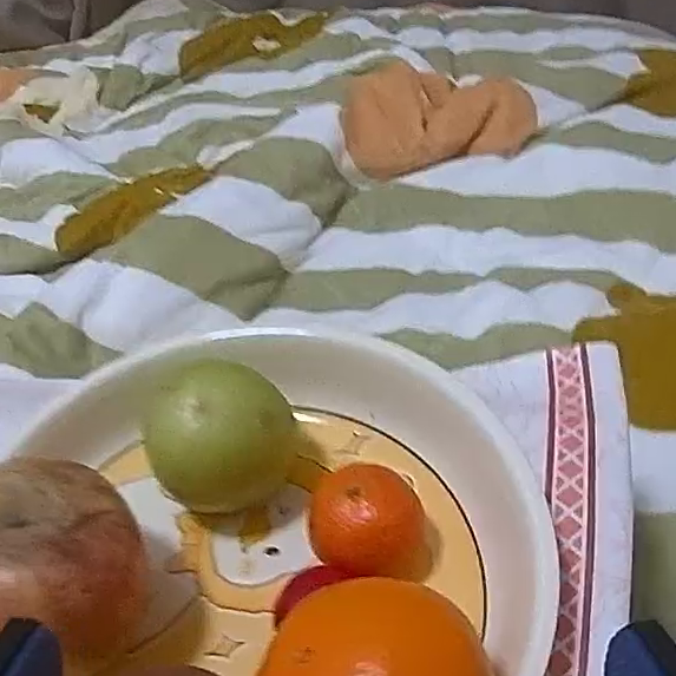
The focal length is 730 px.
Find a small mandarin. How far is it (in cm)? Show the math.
Location: (368, 519)
Edge pixels: (308, 520), (426, 520)
Apparent size = 426 - 308 = 118 px
Physical size ≈ 3.6 cm
Depth = focal length · physical size / apparent size = 730 · 3.6 / 118 = 22.3 cm
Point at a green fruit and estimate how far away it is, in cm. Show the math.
Location: (217, 434)
Edge pixels: (186, 362), (254, 512)
Apparent size = √((254 - 186)² + (512 - 362)²) = 165 px
Physical size ≈ 5.4 cm
Depth = focal length · physical size / apparent size = 730 · 5.4 / 165 = 23.9 cm
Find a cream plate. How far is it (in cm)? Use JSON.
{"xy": [504, 481], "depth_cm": 21.8}
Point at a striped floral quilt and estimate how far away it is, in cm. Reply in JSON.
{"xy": [327, 222], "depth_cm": 69.2}
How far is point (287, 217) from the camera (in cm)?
66.2
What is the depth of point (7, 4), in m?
1.127
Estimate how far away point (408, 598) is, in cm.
16.3
